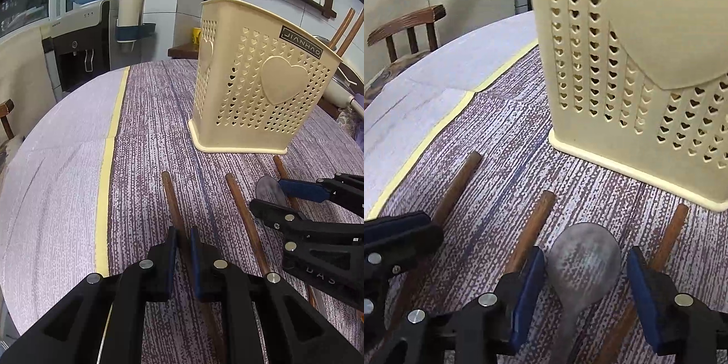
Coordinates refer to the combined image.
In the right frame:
Input: Is the metal spoon at [585, 265] out past 7 cm from the camera?
[a] No [b] Yes
Output: b
Input: Checking: how far is the spot at pixel [657, 313] from my camera right now?
[a] 6.6 cm [b] 10.8 cm
Output: a
Input: what depth is the spot at pixel [492, 313] at
[a] 16.0 cm [b] 7.3 cm
Output: b
Input: What's the depth to the spot at pixel [702, 281]?
[a] 10.6 cm [b] 19.8 cm
Output: a
Input: The spot at pixel [658, 26] vs the spot at pixel [681, 138]: is the first one nearer the camera?
[a] Yes [b] No
Output: a
Input: How far is the spot at pixel [537, 284] from where the picture was taken?
[a] 6.1 cm [b] 9.9 cm
Output: b
Input: What's the camera's distance to the spot at pixel [380, 148]?
[a] 5.9 cm [b] 19.5 cm [c] 10.7 cm
Output: b
Input: I'm wondering how far the metal spoon at [585, 265] is from the spot at pixel [702, 281].
[a] 4.0 cm [b] 2.4 cm [c] 10.8 cm [d] 6.6 cm
Output: d
